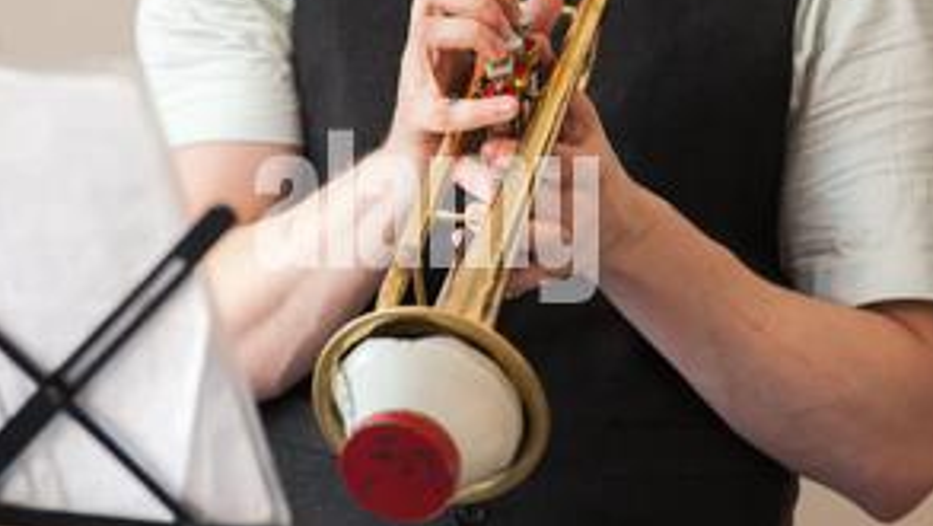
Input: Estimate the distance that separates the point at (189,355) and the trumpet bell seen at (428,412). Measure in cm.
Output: 12.2 centimeters
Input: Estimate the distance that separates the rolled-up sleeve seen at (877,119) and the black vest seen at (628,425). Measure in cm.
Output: 24.5 centimeters
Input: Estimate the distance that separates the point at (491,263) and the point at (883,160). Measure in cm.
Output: 38.3 centimeters
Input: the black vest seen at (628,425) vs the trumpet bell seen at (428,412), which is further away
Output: The black vest
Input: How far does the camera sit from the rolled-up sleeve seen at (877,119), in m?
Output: 1.923 meters
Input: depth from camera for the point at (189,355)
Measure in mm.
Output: 1520 millimeters
